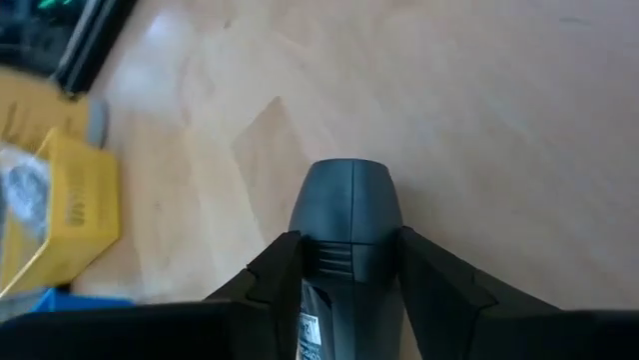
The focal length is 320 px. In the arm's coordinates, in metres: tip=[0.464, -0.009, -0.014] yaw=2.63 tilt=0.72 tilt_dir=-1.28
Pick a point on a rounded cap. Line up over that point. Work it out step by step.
Rounded cap: at (348, 190)
Where the gripper would land: (352, 239)
Offset right in the image ≈ 0.006 m
Offset up in the image ≈ 0.015 m
Image right, in the arm's axes = (cos(yaw), sin(yaw)) = (cos(2.63), sin(2.63)) = (-0.872, 0.490)
Image up, in the arm's axes = (-sin(yaw), cos(yaw)) = (-0.490, -0.872)
Move = offset right × image right + offset up × image up = 0.006 × (-0.872, 0.490) + 0.015 × (-0.490, -0.872) = (-0.013, -0.010) m
Goal = tip + move = (0.464, -0.009) + (-0.013, -0.010) = (0.451, -0.019) m
Length of the move = √((-0.013)² + (-0.010)²) = 0.016 m
Lined up before the move (within 0.02 m)? 0.016 < 0.02, so yes
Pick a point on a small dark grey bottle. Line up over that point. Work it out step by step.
Small dark grey bottle: at (348, 225)
Where the gripper would land: (352, 239)
Offset right in the image ≈ 0.007 m
Offset up in the image ≈ 0.004 m
Image right, in the arm's axes = (cos(yaw), sin(yaw)) = (cos(2.63), sin(2.63)) = (-0.872, 0.490)
Image up, in the arm's axes = (-sin(yaw), cos(yaw)) = (-0.490, -0.872)
Move = offset right × image right + offset up × image up = 0.007 × (-0.872, 0.490) + 0.004 × (-0.490, -0.872) = (-0.008, 0.000) m
Goal = tip + move = (0.464, -0.009) + (-0.008, 0.000) = (0.456, -0.009) m
Length of the move = √((-0.008)² + 0.000²) = 0.008 m
Lined up before the move (within 0.02 m)? 0.008 < 0.02, so yes
